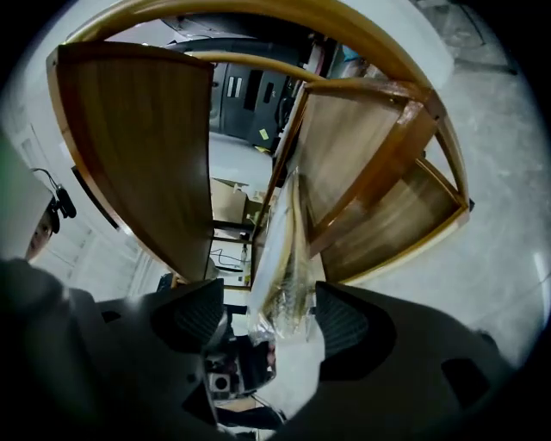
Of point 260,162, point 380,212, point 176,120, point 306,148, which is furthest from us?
point 260,162

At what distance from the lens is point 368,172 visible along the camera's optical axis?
0.243 feet

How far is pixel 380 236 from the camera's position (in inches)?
15.71

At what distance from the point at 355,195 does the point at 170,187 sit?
0.250m

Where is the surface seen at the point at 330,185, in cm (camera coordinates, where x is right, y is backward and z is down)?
(6.3, -12.6, -3.7)

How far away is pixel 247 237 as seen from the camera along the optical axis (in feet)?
2.769

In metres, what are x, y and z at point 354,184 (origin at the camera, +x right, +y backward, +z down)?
(0.064, -0.088, -0.028)

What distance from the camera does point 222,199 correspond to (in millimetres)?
786

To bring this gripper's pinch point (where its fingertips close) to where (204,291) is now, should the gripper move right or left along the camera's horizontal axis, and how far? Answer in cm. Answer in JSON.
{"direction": "left", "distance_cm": 3.0}

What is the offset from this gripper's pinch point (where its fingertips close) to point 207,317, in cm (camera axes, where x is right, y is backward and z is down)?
(-2.9, 4.5, 0.3)

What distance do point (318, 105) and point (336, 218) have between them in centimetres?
19.8

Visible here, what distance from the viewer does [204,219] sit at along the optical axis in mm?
411

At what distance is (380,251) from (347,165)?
474 millimetres

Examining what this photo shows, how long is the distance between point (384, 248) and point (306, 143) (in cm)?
44.9

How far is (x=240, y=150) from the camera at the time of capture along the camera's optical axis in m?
0.851

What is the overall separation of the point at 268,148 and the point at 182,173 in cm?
65.3

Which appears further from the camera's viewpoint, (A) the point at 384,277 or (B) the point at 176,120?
(A) the point at 384,277

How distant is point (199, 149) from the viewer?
261mm

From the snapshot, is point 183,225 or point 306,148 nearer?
point 306,148

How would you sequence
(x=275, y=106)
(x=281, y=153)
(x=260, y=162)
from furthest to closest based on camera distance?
(x=260, y=162) > (x=275, y=106) > (x=281, y=153)

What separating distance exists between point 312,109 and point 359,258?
0.550 m

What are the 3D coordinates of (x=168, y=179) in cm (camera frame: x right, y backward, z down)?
(-16.2, -17.3, -6.6)

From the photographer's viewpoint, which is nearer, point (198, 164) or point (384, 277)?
point (198, 164)

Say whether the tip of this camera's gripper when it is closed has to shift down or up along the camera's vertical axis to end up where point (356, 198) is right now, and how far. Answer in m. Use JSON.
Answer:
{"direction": "up", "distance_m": 0.069}

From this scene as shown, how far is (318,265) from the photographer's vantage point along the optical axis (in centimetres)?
66.5

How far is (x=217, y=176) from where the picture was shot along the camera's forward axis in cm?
73.2

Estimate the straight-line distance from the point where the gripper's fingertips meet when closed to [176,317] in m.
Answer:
0.077
